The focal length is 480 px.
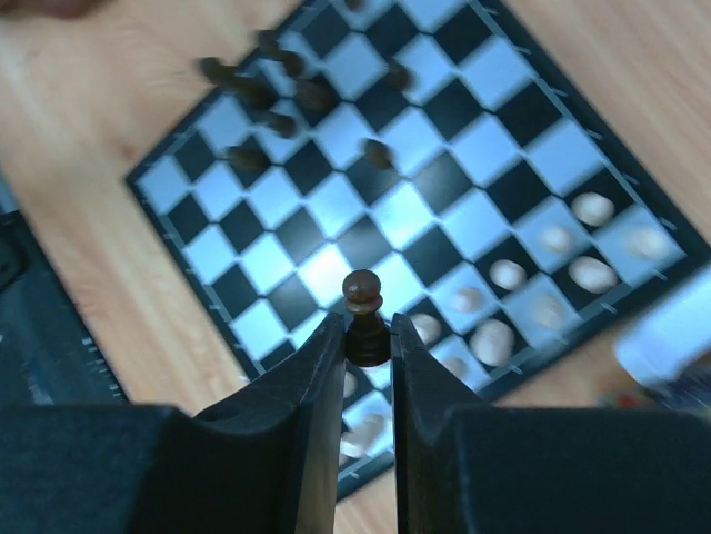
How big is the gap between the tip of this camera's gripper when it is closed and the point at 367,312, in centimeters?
1.4

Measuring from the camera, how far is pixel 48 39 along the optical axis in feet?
1.354

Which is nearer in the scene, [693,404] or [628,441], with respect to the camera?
[628,441]

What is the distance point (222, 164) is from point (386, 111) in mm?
122

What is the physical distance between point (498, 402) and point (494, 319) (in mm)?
50

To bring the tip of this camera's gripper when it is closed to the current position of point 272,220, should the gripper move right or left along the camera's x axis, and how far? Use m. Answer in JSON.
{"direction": "left", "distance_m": 0.060}

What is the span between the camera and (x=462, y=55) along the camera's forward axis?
0.282 m

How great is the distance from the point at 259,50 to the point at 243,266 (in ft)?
0.485

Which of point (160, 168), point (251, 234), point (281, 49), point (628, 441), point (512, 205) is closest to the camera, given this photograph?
point (628, 441)

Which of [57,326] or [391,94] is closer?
[391,94]

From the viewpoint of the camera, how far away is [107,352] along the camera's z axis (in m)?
0.399

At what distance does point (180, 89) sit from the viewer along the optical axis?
0.369 meters

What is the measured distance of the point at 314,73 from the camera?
31.4 centimetres

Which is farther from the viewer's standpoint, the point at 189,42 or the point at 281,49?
the point at 189,42

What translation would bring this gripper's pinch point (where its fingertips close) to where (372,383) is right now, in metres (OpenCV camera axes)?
(0.007, 0.056, 0.158)

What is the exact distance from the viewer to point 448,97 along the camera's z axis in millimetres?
285

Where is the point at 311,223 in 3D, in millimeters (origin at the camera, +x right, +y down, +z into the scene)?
(-28, -29, 318)

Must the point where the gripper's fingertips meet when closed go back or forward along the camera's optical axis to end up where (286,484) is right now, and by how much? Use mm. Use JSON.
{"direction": "back", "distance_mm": 90}

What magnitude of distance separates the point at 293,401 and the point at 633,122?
0.895 ft

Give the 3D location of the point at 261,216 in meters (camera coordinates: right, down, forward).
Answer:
(-0.063, -0.034, 0.330)

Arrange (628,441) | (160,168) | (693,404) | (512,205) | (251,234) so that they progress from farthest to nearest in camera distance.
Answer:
1. (160,168)
2. (251,234)
3. (512,205)
4. (693,404)
5. (628,441)

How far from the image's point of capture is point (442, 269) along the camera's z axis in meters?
0.289

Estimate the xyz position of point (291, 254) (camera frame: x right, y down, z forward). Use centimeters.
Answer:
(-4.2, -0.9, 32.3)

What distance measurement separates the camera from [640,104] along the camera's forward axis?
0.863 feet

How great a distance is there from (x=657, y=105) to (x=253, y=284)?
274 mm

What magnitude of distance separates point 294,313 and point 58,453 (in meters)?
0.292

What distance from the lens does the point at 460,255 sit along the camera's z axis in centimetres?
28.5
